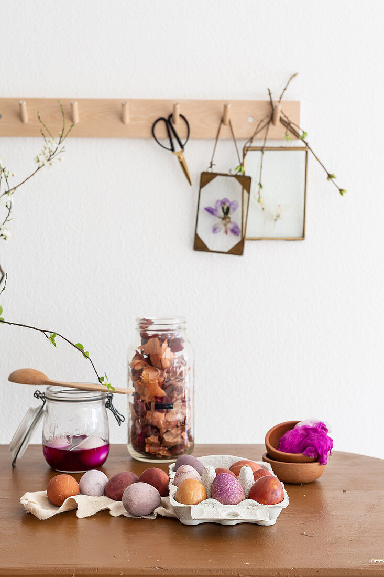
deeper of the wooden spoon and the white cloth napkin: wooden spoon
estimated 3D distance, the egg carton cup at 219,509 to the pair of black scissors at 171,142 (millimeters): 747
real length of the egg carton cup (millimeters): 152
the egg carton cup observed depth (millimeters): 1037
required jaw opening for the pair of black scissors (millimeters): 54
